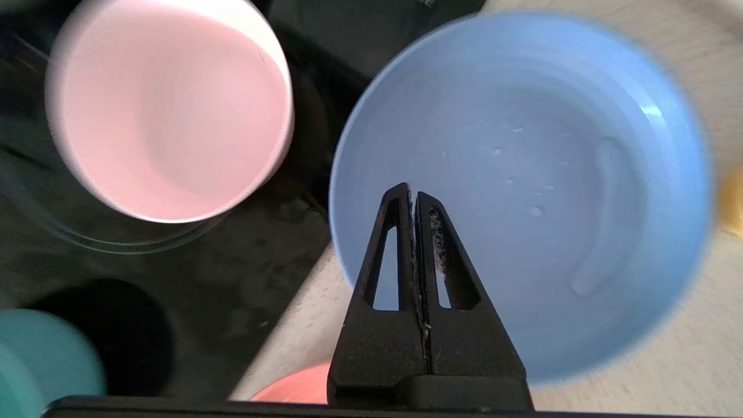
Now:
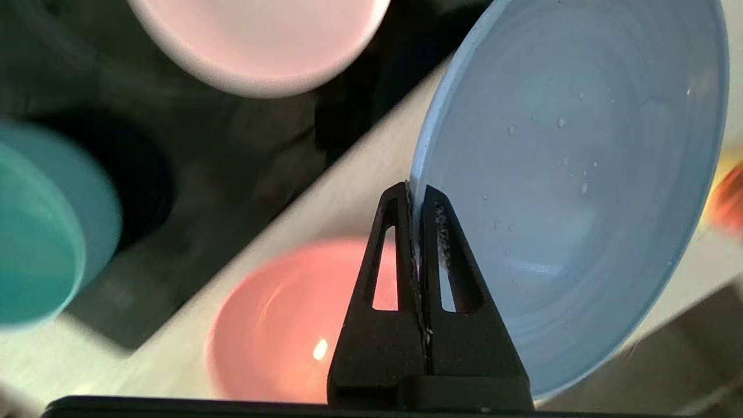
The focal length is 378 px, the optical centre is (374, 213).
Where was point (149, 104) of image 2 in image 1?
[123, 267]
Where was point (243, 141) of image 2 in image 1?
[212, 282]
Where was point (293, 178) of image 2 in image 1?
[266, 307]
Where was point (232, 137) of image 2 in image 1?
[201, 280]
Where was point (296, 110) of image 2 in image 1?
[255, 238]
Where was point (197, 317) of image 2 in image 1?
out of view
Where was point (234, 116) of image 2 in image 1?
[199, 260]
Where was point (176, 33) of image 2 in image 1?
[101, 196]
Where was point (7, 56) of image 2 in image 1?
[8, 256]
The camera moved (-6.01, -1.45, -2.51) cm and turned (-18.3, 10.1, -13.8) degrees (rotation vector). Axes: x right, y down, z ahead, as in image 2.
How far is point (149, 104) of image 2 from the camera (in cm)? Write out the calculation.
Same point in image 1: (123, 267)
Lens distortion: small
With the camera's turn undone = (123, 267) rotated by (18.3, -10.1, 13.8) degrees = (11, 62)
Disparity in x = 11 - 149 = -138 px
Pixels from centre = 11 - 374 = -363 px
Depth = (focal length * move right - pixels from centre * move ahead) / disparity = (378 * (-6.01) - (-363) * (-2.51)) / (-138) = (-2271.78 - 911.13) / (-138) = -3182.91 / (-138) = 23.1 cm
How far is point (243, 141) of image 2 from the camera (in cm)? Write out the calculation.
Same point in image 1: (212, 282)
Lens distortion: small
With the camera's turn undone = (212, 282) rotated by (18.3, -10.1, 13.8) degrees = (125, 108)
Disparity in x = 125 - 243 = -118 px
Pixels from centre = 125 - 374 = -249 px
Depth = (focal length * move right - pixels from centre * move ahead) / disparity = (378 * (-6.01) - (-249) * (-2.51)) / (-118) = (-2271.78 - 624.99) / (-118) = -2896.77 / (-118) = 24.5 cm
